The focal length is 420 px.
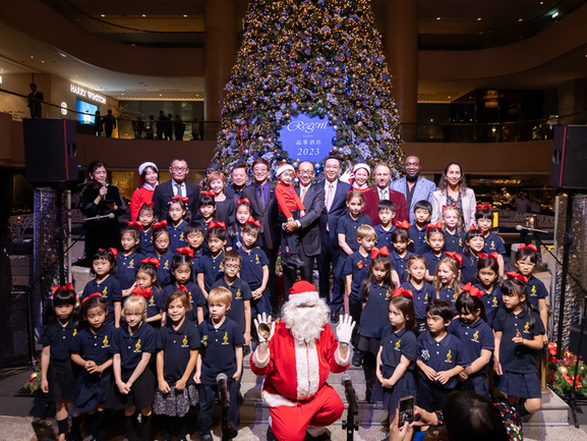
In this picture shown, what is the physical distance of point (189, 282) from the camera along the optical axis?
4013 millimetres

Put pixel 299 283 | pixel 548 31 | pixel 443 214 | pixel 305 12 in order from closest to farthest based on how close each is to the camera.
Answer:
pixel 299 283
pixel 443 214
pixel 305 12
pixel 548 31

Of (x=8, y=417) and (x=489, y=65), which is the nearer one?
(x=8, y=417)

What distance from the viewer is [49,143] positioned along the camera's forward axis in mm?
4358

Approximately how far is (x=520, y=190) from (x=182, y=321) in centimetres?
1644

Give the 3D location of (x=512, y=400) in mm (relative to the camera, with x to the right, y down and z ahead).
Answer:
(1952, 1606, 3749)

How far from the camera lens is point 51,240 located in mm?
4884

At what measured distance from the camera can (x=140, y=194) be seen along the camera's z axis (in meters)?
5.44

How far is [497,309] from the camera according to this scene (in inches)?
149

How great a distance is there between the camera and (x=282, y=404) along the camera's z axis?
3.04 m

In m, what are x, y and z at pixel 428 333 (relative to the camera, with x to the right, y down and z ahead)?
(1.07, 0.89, 3.32)

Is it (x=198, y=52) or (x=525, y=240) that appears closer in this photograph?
(x=525, y=240)

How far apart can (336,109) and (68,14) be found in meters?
12.9

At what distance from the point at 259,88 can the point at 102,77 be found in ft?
42.5

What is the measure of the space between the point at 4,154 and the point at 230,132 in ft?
22.1

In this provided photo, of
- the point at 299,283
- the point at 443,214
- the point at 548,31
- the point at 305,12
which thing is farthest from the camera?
the point at 548,31

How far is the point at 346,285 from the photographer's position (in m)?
4.37

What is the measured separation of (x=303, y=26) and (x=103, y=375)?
651 cm

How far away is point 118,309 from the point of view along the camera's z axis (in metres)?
3.98

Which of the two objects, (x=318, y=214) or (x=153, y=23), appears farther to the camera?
(x=153, y=23)

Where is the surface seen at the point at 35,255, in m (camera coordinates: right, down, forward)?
(-2.98, 0.40, 4.90)

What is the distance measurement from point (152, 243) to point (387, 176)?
284cm

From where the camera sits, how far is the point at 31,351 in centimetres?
474
